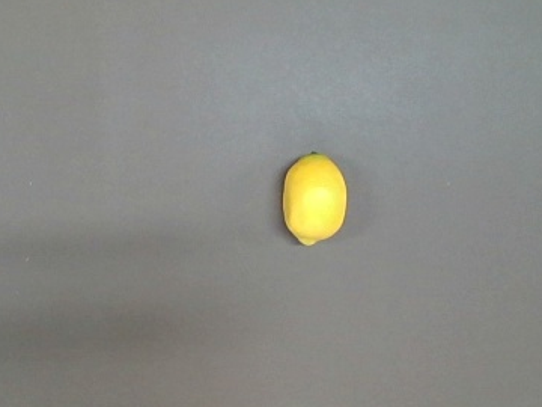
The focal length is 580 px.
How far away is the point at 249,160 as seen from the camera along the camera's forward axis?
611mm

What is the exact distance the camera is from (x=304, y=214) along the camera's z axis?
0.560 m

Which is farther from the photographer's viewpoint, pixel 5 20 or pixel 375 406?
pixel 375 406

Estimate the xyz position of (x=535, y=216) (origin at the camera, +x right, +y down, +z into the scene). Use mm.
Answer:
(276, 15, 639)

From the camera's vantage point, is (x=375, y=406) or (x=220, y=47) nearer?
(x=220, y=47)

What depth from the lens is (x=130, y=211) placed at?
60.7 centimetres

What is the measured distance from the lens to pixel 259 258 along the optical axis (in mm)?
622

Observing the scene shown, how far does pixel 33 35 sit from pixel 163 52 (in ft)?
0.434

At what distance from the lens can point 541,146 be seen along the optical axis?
24.87 inches

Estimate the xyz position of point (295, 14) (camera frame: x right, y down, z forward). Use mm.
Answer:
(23, -187, 601)

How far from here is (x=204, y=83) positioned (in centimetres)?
60.0

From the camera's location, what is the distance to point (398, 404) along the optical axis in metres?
0.650

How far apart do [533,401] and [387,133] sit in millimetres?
343

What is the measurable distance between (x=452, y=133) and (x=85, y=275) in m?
0.413

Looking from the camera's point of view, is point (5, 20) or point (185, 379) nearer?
point (5, 20)

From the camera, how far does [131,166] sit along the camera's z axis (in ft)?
1.978

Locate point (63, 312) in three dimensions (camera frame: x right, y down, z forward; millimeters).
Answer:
(-226, 119, 613)

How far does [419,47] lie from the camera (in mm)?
613

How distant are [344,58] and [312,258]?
0.679 feet

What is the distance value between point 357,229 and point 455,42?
0.210m

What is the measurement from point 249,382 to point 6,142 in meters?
0.366
